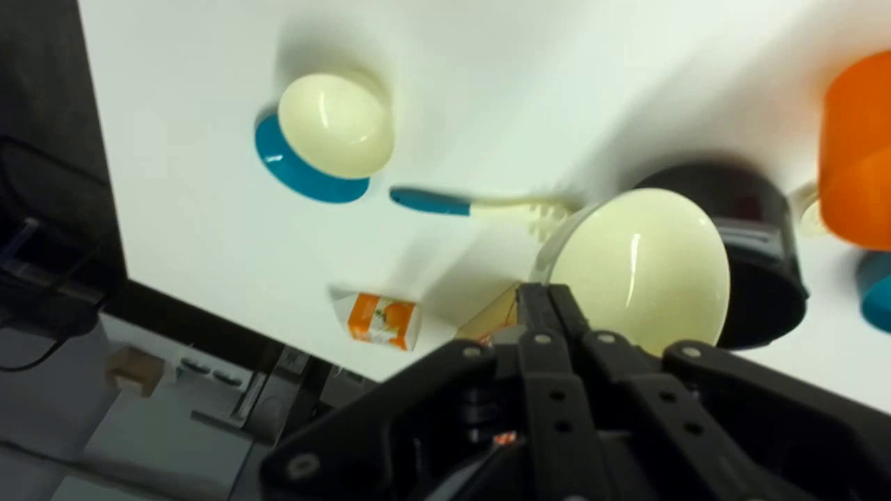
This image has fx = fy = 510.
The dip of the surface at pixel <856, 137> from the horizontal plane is 84°.
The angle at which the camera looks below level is 35°.
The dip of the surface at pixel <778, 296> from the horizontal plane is 34°.
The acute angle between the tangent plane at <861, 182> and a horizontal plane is 33°.
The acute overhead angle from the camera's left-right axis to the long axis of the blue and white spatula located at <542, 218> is 8°.
